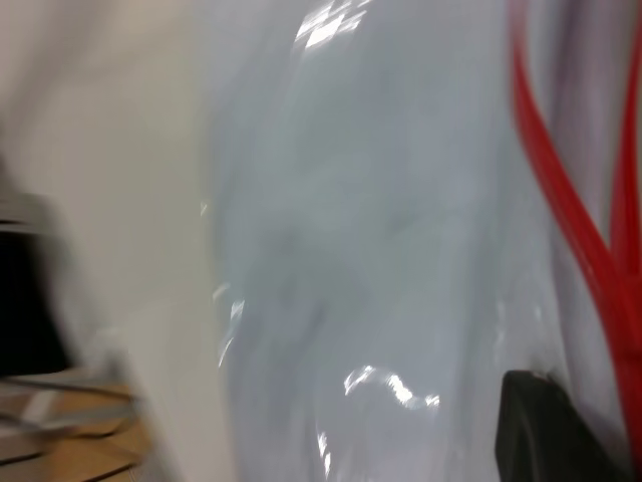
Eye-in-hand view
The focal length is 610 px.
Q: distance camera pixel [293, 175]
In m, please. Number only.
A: 0.273
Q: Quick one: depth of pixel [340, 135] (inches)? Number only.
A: 10.0
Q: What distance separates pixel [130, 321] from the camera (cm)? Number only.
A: 36.3
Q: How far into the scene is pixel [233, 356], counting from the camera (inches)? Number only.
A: 11.7
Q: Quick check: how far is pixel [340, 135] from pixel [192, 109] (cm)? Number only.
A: 11.2
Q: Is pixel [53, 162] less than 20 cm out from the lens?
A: No.
